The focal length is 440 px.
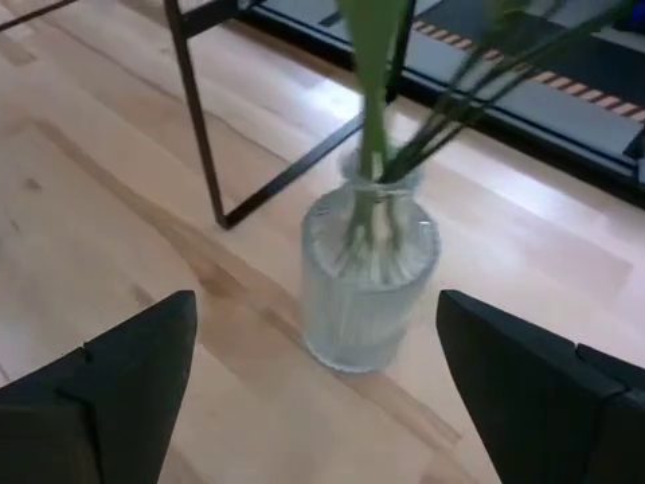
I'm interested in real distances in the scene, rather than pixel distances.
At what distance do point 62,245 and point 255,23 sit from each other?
312 millimetres

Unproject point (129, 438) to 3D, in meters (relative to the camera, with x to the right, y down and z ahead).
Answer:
(-0.031, 0.032, 0.069)

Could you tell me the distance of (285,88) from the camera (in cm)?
39.8

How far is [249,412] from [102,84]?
1.116 ft

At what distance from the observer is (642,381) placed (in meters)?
0.065

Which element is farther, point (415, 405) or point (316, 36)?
point (316, 36)

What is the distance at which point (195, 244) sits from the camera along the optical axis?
28.9 cm

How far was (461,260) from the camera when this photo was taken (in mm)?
287

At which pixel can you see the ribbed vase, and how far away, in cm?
[367,281], 17.8 cm

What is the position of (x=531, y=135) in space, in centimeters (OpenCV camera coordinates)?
(15.5, -8.0, 33.7)

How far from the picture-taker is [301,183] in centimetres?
32.6

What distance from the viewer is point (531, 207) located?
315mm

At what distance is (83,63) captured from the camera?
41.6 cm

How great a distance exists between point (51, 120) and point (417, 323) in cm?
34.7

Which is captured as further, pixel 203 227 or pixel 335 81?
pixel 335 81

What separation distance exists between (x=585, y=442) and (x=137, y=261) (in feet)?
0.876

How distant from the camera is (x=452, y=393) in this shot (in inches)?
9.26

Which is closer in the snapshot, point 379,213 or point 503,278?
point 379,213
